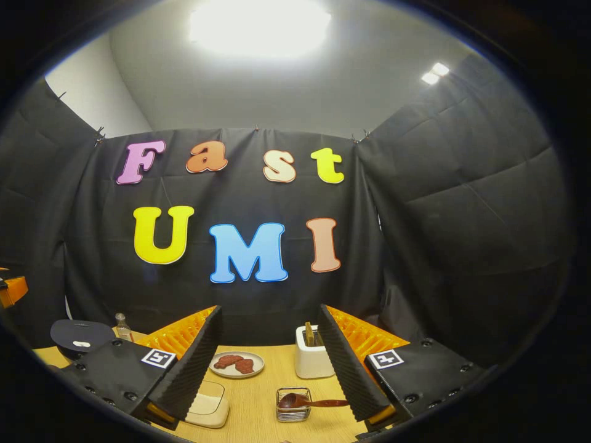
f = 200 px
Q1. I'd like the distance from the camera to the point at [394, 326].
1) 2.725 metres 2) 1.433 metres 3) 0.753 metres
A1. 3

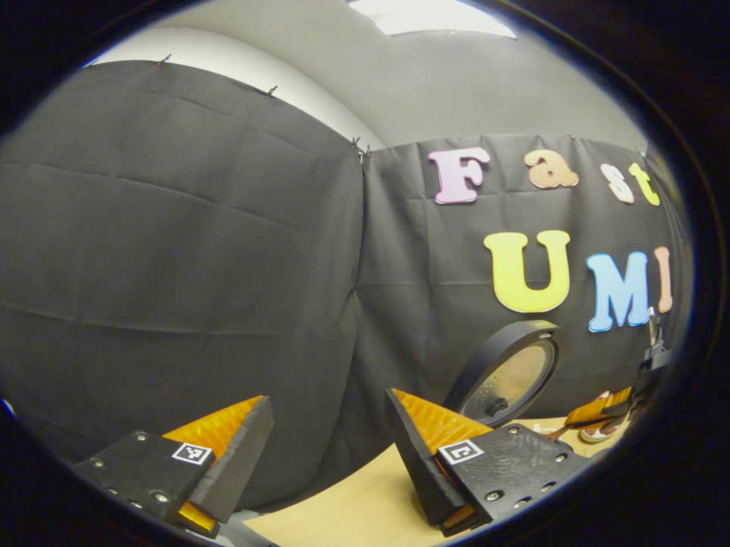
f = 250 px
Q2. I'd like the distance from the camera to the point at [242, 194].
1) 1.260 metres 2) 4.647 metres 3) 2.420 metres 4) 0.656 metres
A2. 4

